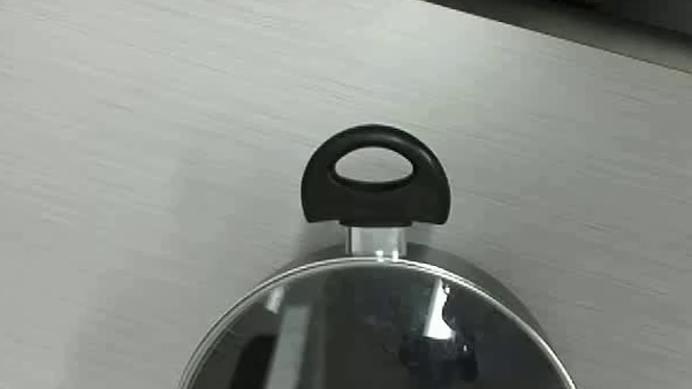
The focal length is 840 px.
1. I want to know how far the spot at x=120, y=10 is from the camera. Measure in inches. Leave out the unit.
23.2
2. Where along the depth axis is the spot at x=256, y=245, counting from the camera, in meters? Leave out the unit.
0.588
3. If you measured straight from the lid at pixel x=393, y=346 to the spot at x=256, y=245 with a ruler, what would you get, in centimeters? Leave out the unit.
16.0
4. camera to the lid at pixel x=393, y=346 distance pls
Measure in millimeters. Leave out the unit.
464
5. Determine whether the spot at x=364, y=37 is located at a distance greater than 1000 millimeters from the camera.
No.
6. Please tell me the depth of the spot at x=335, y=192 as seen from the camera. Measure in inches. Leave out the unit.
18.3
